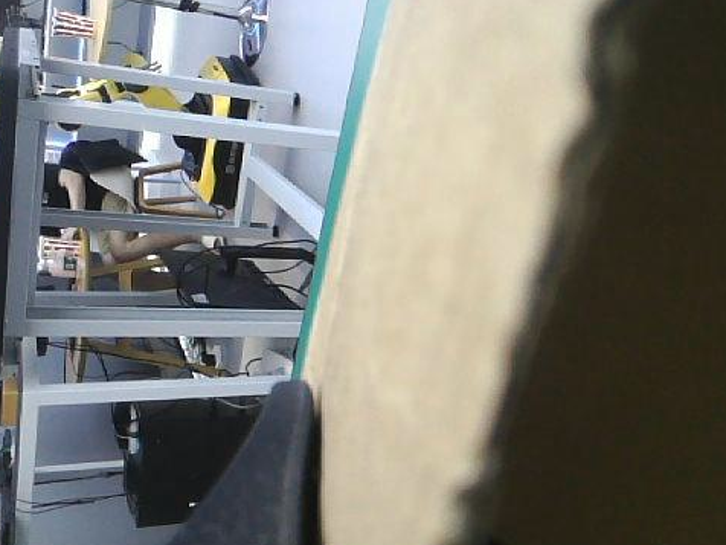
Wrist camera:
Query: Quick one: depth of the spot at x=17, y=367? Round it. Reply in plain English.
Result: About 6 feet.
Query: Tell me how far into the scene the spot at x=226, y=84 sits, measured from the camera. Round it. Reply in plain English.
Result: 9 feet.
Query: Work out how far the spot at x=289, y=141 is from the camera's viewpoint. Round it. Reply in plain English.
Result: The spot at x=289, y=141 sits about 6 feet away.
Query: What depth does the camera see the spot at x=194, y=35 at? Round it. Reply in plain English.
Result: The depth is 13 feet.
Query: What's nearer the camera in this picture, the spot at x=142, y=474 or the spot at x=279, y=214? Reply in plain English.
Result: Should be the spot at x=142, y=474.
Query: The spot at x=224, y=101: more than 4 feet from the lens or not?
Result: yes
